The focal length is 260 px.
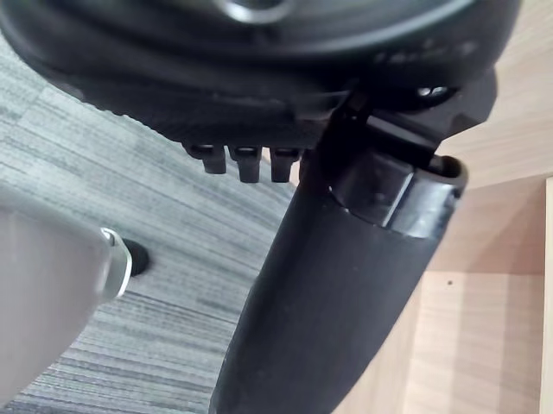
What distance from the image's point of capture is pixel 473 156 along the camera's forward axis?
335 mm

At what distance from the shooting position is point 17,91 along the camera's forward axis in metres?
0.410

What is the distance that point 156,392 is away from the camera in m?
0.458

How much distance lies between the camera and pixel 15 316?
96 mm

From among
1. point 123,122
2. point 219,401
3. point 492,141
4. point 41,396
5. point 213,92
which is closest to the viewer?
point 213,92

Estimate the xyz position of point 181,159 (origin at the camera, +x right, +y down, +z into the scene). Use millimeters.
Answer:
(-213, -123, 527)

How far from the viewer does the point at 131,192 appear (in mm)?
476

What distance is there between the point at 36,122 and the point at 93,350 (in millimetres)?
385

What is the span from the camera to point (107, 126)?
46.9cm

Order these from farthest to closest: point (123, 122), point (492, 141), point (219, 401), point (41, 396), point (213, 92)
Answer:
point (123, 122)
point (41, 396)
point (492, 141)
point (219, 401)
point (213, 92)

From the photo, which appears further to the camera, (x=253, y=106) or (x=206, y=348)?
(x=206, y=348)

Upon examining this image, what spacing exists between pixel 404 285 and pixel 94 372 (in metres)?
0.548

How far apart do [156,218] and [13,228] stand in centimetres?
42.8

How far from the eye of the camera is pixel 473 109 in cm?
6.2

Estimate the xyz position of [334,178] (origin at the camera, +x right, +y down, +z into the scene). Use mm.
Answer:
(9, -8, 47)

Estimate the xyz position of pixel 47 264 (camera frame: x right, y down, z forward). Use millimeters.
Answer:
(-97, 18, 106)

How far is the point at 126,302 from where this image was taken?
0.452 m

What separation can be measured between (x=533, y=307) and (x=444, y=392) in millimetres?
268

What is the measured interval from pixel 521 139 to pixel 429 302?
54.2 cm

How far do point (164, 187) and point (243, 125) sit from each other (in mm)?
498

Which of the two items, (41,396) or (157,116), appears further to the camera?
(41,396)

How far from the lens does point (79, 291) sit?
0.129 metres

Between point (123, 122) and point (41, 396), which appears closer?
point (41, 396)
